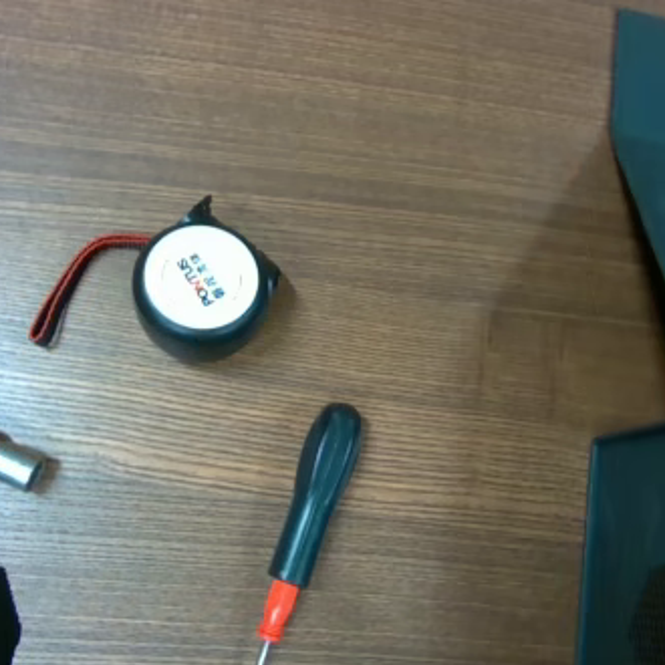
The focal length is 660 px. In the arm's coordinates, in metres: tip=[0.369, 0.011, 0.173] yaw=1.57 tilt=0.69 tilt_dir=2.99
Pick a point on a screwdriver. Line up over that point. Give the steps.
Screwdriver: at (331, 450)
Going straight down, the gripper lands at: (273, 543)
Error right in the image: about 0.022 m
Error up in the image: about 0.037 m
Image right, in the arm's axes = (cos(yaw), sin(yaw)) = (cos(1.57), sin(1.57)) = (0.001, 1.000)
Image up, in the arm's axes = (-sin(yaw), cos(yaw)) = (-1.000, 0.001)
Move = error right * image right + error up * image up = 0.022 * (0.001, 1.000) + 0.037 * (-1.000, 0.001) = (-0.037, 0.022) m
New position = tip + move = (0.369, 0.011) + (-0.037, 0.022) = (0.332, 0.033) m
Length of the move = sqrt((-0.037)^2 + 0.022^2) = 0.043 m
Lined up already (within 0.02 m)? 0.043 >= 0.02, so no
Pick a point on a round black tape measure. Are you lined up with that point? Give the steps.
Round black tape measure: at (204, 279)
Going straight down, the gripper lands at: (273, 543)
Error right in the image: about -0.031 m
Error up in the image: about 0.101 m
Image right, in the arm's axes = (cos(yaw), sin(yaw)) = (cos(1.57), sin(1.57)) = (0.001, 1.000)
Image up, in the arm's axes = (-sin(yaw), cos(yaw)) = (-1.000, 0.001)
Move = error right * image right + error up * image up = -0.031 * (0.001, 1.000) + 0.101 * (-1.000, 0.001) = (-0.101, -0.031) m
New position = tip + move = (0.369, 0.011) + (-0.101, -0.031) = (0.268, -0.020) m
Length of the move = sqrt((-0.101)^2 + (-0.031)^2) = 0.106 m
Lined up (within 0.02 m)? 0.106 >= 0.02, so no
